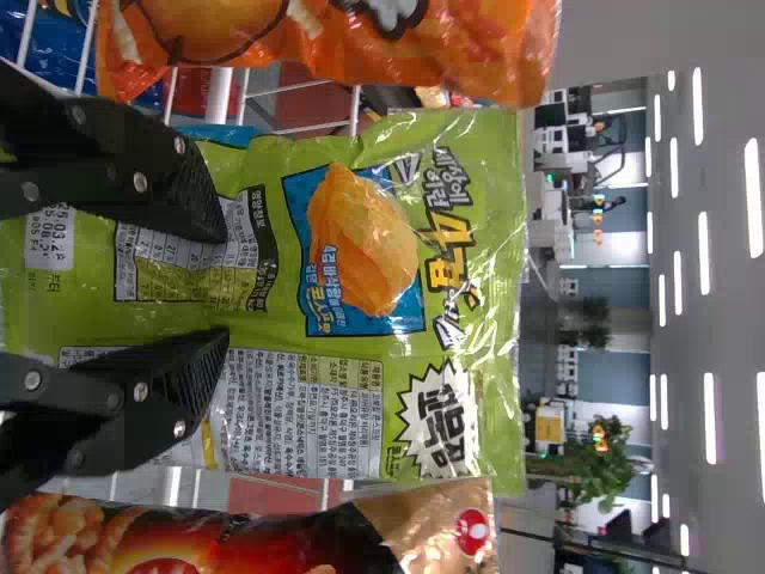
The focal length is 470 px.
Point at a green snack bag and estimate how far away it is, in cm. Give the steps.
Location: (362, 280)
Endpoints: (262, 136), (262, 471)
Span in pixels = 471 − 136 = 335 px
Physical span ≈ 12.4 cm
Distance = focal length × physical span / span in pixels = 470 × 12.4 / 335 = 17.4 cm
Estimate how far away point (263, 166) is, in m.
0.176
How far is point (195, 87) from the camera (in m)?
0.281
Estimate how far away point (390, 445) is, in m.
0.172
